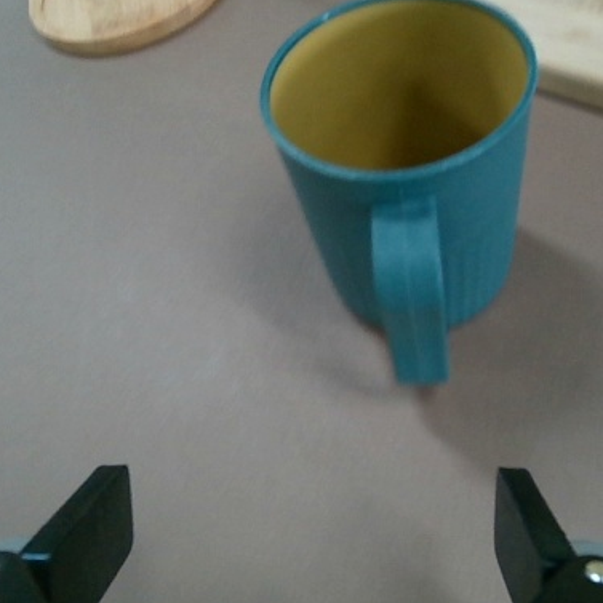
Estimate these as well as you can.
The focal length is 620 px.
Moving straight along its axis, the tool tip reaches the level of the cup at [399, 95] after 7.9 centimeters.
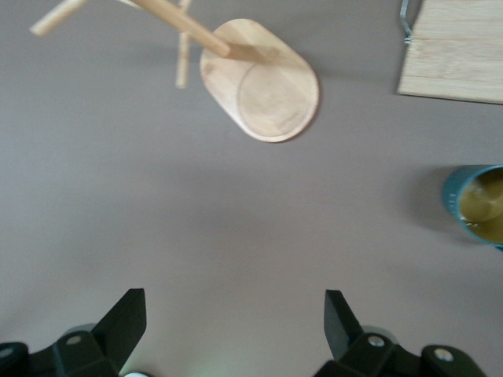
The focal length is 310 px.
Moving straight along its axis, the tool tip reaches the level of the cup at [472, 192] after 22.6 centimeters.
